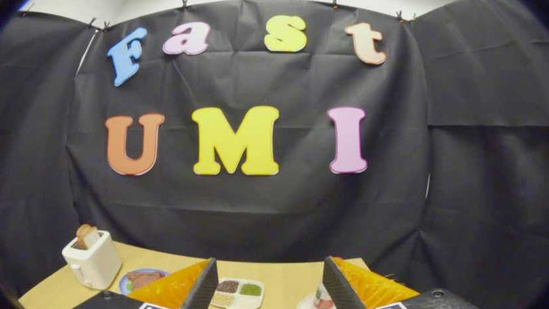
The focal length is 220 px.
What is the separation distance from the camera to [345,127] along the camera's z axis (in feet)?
2.766

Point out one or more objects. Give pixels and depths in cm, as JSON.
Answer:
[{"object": "tabletop", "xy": [284, 284], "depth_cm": 56.8}]

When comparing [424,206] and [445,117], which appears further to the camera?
[424,206]

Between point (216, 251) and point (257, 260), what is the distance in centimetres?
18.3

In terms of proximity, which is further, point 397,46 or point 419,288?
point 397,46

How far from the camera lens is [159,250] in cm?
78.6

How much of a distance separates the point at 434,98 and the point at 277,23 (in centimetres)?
85.7

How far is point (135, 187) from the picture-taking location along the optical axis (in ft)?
2.545

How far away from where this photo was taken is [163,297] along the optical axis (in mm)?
72

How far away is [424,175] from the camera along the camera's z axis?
841 mm

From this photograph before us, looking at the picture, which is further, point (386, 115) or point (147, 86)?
point (386, 115)

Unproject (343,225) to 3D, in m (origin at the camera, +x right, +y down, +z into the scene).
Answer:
(0.299, 0.350, 0.856)

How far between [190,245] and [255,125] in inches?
25.57

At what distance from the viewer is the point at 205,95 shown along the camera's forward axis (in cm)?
80.1

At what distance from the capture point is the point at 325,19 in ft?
2.765

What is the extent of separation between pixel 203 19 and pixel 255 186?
0.933 m

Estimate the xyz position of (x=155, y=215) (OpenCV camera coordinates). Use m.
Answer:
(-0.512, 0.291, 0.787)

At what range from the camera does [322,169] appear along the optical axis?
0.839 m
